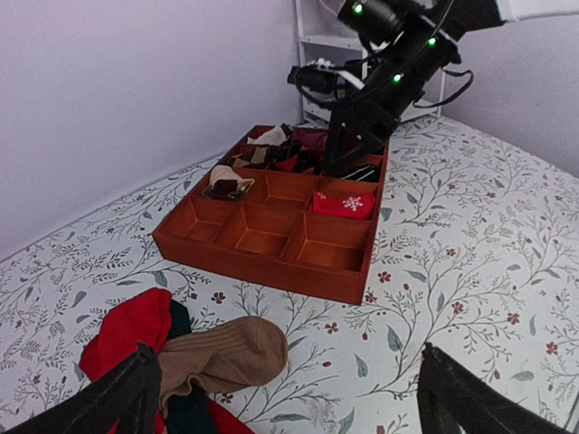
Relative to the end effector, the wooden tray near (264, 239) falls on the left.
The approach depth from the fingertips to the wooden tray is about 29.6 centimetres.
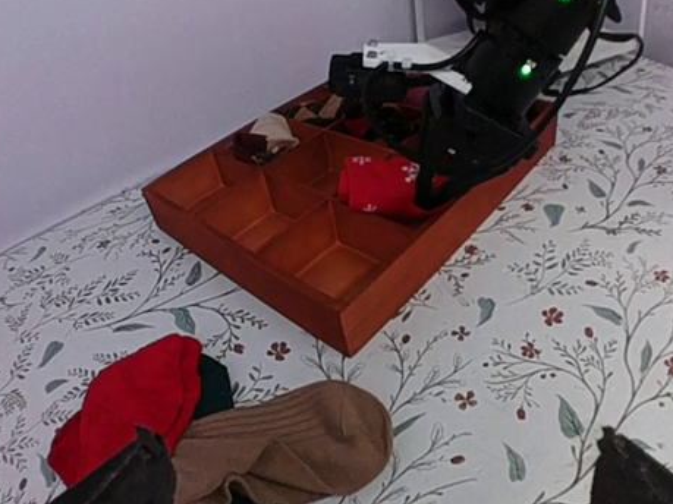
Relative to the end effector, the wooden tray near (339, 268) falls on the left.
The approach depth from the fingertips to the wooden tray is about 28.4 centimetres.
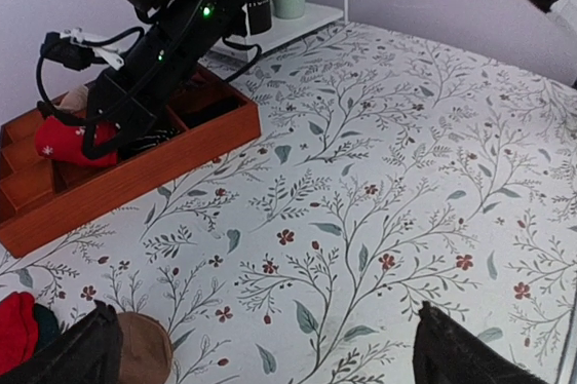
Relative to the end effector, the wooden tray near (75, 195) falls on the left.
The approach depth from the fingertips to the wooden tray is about 21.8 centimetres.
